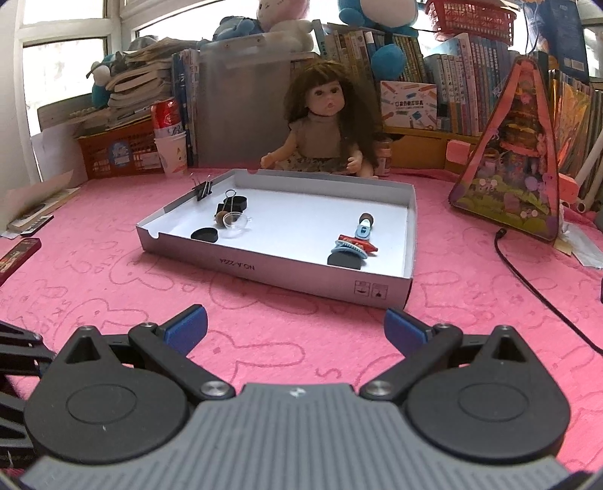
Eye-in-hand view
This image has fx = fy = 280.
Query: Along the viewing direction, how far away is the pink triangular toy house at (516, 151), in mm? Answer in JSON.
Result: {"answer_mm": 288}
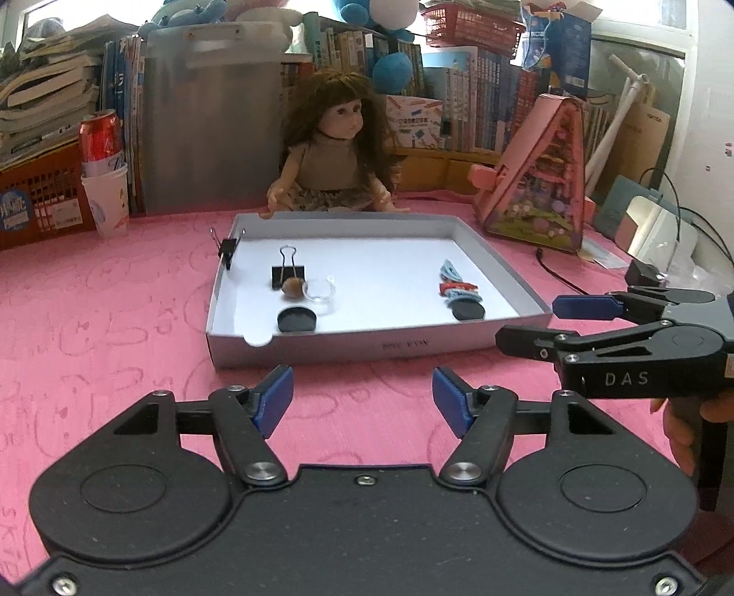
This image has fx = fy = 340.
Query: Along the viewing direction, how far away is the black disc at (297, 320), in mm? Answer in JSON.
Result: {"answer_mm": 289}
